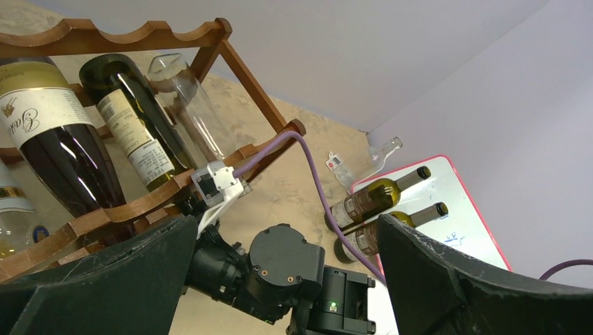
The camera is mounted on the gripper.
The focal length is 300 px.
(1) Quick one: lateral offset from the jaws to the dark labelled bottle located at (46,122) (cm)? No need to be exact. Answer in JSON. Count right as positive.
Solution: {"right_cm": -26}
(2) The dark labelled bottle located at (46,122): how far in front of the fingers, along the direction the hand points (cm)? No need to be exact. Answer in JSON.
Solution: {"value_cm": 17}
